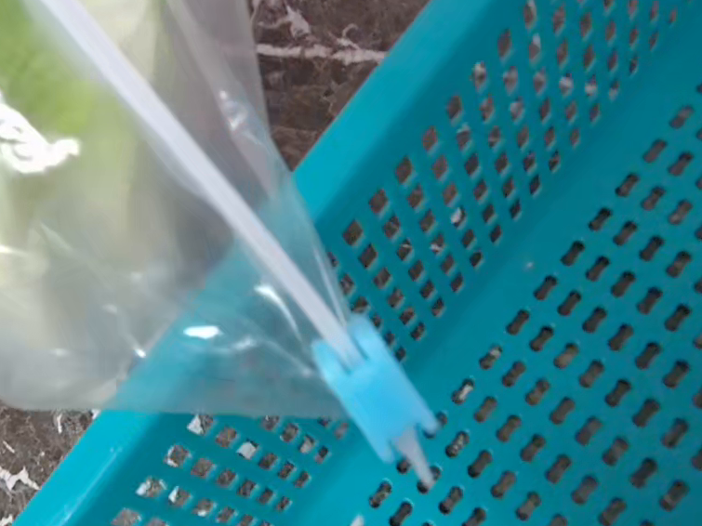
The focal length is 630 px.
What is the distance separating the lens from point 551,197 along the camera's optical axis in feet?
0.82

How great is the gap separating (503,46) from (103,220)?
0.14m

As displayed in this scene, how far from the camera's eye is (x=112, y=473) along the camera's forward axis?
146 millimetres

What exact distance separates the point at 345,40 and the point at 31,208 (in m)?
0.24

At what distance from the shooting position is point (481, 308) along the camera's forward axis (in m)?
0.24

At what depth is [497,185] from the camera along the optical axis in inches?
8.62

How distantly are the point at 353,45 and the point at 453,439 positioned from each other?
16.9 cm

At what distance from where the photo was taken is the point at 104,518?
150mm

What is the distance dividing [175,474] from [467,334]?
0.397 ft

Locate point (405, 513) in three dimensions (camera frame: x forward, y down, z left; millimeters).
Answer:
(232, 82, -16)

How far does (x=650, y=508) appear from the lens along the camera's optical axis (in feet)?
0.72

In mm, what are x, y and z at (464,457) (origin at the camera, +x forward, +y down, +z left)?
(232, 63, -35)

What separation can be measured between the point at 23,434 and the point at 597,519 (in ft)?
0.75

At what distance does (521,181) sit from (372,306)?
7.0 cm

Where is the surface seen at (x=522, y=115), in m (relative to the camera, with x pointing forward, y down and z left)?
(0.211, -0.043, -0.049)

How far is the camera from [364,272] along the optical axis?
186 mm

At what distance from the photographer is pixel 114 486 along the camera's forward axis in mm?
148

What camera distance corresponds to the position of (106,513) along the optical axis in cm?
15.0
